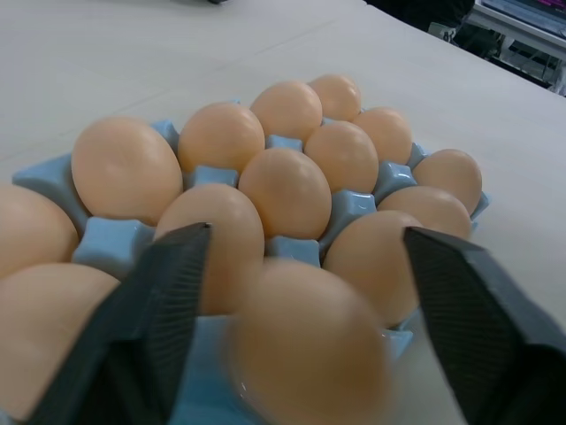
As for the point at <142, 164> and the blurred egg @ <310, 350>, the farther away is the point at <142, 164>.
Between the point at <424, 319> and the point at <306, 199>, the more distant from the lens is the point at <306, 199>.
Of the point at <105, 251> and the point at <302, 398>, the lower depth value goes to the point at <302, 398>.
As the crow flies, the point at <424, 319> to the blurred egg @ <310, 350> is 1.2 in.
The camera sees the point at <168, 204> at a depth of 5.3 in.
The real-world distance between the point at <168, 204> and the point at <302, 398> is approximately 3.5 in.
